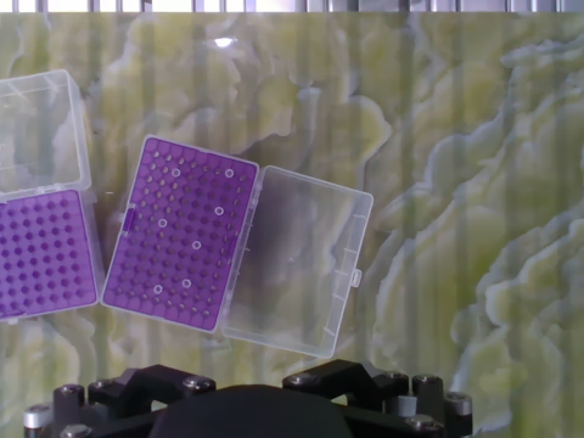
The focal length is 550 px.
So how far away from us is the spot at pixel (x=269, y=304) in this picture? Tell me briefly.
Maybe 42.3 cm.
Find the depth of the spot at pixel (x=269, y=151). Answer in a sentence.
I'd estimate 42.3 cm.
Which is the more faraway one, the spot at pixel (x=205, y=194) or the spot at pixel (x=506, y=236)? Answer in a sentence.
The spot at pixel (x=506, y=236) is deeper.
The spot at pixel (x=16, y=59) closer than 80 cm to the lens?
Yep
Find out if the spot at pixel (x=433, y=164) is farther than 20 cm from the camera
Yep
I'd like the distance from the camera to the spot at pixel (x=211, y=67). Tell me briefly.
About 41.9 cm from the camera.
